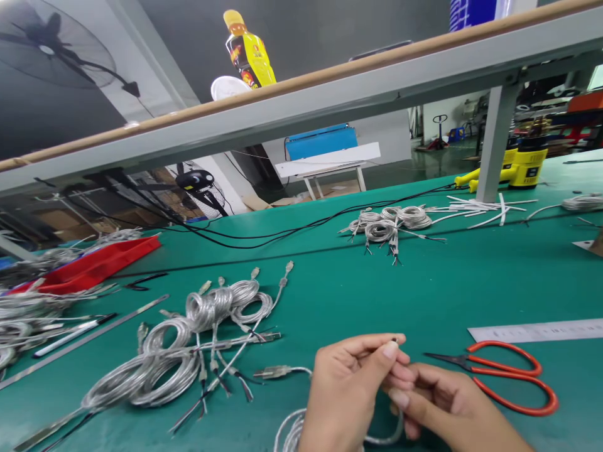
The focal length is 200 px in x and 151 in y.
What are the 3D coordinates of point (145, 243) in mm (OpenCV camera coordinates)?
(-758, 110, 1107)

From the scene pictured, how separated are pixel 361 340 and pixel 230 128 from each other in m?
0.361

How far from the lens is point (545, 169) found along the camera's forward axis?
0.706m

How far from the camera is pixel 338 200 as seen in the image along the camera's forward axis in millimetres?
942

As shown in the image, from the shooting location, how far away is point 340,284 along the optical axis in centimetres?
42.6

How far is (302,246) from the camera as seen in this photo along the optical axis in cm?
65.0

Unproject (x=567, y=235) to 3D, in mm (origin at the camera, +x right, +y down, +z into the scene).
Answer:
(598, 28, 354)

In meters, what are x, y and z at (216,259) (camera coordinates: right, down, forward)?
(-0.306, 0.161, 0.787)

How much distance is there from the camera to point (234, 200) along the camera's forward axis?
2.966m

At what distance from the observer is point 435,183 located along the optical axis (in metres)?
0.828

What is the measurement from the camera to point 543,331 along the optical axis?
8.69 inches

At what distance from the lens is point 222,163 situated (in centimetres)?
283.7

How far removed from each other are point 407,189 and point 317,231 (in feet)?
1.726

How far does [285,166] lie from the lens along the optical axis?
8.422 feet
